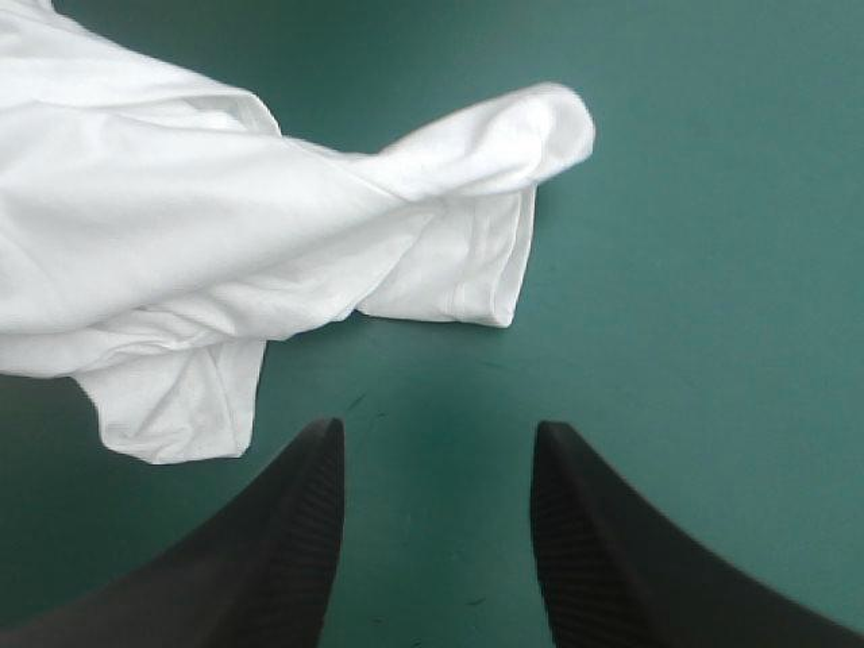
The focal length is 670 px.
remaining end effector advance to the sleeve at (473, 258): 19.7 centimetres.
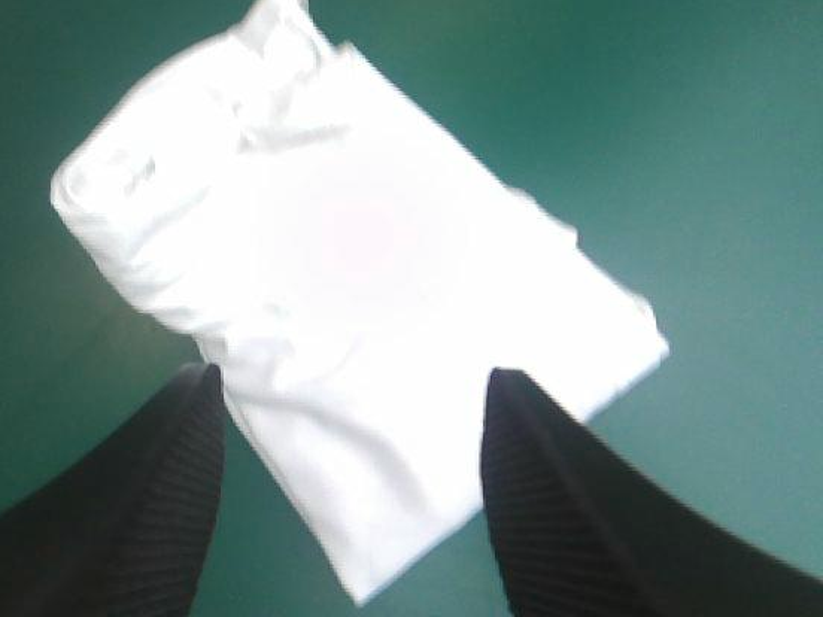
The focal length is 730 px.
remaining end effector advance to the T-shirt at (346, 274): 22.2 centimetres.
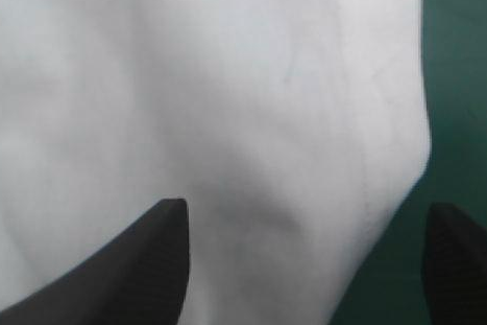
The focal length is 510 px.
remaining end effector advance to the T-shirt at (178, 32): 3.4 centimetres.
